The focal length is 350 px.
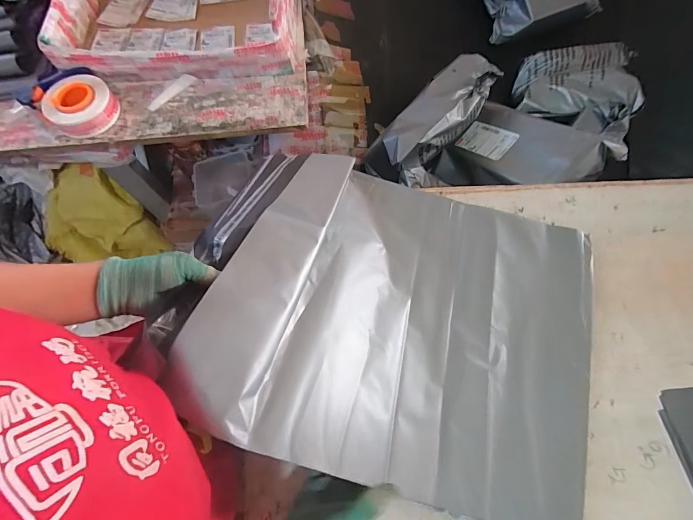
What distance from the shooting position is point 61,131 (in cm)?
72.5

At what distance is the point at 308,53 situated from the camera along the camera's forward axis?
2.634 feet

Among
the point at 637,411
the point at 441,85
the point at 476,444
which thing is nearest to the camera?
the point at 476,444

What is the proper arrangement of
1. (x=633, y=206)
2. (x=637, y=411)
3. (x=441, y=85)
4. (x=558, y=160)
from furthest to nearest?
(x=441, y=85)
(x=558, y=160)
(x=633, y=206)
(x=637, y=411)

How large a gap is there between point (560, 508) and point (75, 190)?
1293 mm

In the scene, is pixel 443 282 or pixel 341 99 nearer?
pixel 443 282

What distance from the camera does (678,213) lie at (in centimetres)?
63.0

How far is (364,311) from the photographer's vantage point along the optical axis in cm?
50.3

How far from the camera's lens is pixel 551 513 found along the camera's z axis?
44.2 centimetres

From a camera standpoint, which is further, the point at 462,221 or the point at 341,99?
the point at 341,99

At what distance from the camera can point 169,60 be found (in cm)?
69.8

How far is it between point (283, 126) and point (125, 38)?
435 millimetres

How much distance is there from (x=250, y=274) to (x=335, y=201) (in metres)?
0.180

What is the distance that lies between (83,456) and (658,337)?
743mm

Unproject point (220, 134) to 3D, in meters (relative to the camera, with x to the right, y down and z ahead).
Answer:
(-0.268, -0.265, 0.739)

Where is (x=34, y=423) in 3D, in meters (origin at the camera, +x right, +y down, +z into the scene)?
(-0.194, 0.101, 0.216)

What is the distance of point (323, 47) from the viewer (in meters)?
0.819

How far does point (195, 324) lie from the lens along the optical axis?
375 millimetres

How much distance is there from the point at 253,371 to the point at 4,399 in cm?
20.5

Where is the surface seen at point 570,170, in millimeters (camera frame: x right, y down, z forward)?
(445, -177, 691)

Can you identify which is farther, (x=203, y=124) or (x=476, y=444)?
(x=203, y=124)

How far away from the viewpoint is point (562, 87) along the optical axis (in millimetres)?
847

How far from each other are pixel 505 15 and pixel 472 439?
38.84 inches
